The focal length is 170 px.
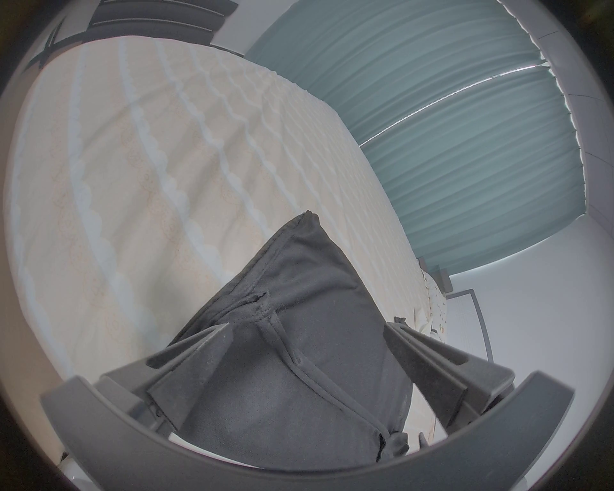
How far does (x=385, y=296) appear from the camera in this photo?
16.58 inches

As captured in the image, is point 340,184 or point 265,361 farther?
point 340,184

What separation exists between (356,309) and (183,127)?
1.216ft

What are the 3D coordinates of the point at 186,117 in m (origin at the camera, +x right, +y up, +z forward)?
(-0.152, 0.164, 0.149)

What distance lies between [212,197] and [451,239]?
2.035m

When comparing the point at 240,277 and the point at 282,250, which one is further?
the point at 282,250

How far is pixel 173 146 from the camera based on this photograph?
0.428ft

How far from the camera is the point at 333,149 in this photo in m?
0.532

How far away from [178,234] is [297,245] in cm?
13.9

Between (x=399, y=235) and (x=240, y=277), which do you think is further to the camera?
(x=399, y=235)

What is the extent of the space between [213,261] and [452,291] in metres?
2.172

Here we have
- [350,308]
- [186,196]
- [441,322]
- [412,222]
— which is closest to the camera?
[186,196]

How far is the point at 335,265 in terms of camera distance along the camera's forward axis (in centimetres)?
27.2

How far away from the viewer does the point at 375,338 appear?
298 millimetres

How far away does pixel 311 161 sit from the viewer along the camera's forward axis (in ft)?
1.179

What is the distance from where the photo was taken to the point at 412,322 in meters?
0.582

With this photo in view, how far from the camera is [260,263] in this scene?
173mm

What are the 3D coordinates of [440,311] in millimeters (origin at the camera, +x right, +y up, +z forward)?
(1083, -530, 1054)

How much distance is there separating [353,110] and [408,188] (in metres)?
0.872

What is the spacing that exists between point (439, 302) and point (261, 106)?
167.0cm

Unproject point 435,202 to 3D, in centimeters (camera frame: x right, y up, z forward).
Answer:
(121.2, 40.8, 128.4)

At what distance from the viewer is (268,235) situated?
198 mm

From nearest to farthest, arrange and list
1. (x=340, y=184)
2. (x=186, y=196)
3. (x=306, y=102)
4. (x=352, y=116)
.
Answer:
(x=186, y=196)
(x=340, y=184)
(x=306, y=102)
(x=352, y=116)
